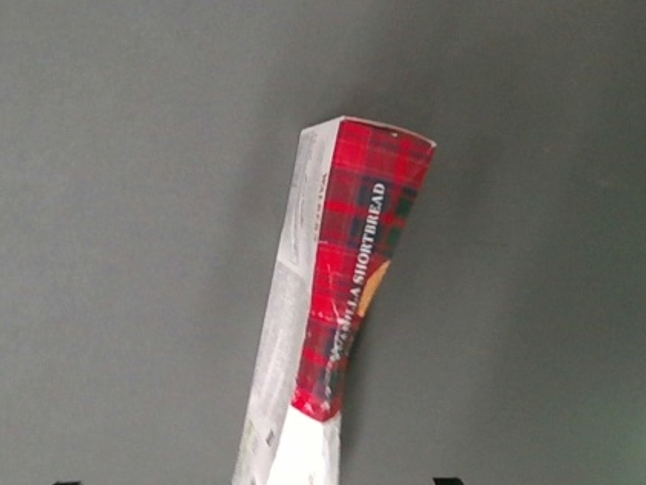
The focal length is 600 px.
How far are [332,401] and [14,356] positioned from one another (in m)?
0.19

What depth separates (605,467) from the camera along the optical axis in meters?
0.41

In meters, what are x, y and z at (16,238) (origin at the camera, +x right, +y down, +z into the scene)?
(-0.160, -0.002, 0.303)

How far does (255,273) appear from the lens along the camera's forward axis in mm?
334

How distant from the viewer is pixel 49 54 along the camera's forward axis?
29.8cm

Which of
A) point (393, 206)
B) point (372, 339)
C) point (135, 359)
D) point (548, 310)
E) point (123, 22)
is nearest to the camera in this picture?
point (393, 206)

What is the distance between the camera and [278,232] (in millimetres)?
335

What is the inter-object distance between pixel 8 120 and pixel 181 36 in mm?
97

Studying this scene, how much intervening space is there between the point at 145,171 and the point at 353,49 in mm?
129

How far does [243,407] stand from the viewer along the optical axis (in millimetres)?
342

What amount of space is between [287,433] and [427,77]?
21.1 centimetres

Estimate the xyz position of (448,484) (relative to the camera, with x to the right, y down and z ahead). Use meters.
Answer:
(0.030, 0.057, 0.137)

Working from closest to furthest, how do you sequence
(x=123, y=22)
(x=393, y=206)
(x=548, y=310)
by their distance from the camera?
(x=393, y=206) < (x=123, y=22) < (x=548, y=310)

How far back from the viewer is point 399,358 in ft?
1.18

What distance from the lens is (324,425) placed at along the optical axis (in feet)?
0.77

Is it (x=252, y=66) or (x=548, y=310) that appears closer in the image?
(x=252, y=66)

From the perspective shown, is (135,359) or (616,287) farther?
(616,287)

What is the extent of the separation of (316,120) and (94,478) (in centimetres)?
23.9

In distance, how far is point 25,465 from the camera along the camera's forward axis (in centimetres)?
31.7

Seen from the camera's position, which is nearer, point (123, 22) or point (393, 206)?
point (393, 206)

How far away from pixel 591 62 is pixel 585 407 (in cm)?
21.7

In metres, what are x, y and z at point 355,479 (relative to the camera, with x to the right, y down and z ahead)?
(0.020, 0.149, 0.363)

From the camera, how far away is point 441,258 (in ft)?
1.17
